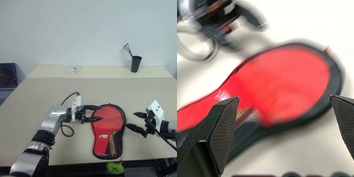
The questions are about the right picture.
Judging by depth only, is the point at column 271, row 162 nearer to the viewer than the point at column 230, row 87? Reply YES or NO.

YES

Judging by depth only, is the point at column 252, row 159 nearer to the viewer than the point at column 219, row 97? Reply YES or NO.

YES

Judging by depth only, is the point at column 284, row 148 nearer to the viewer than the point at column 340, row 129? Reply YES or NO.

NO

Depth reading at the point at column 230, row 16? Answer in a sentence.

The camera sees the point at column 230, row 16 at a depth of 25 cm.

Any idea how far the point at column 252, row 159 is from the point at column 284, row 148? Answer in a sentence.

As the crow flies, the point at column 252, row 159 to the point at column 284, row 148 is 4 cm.

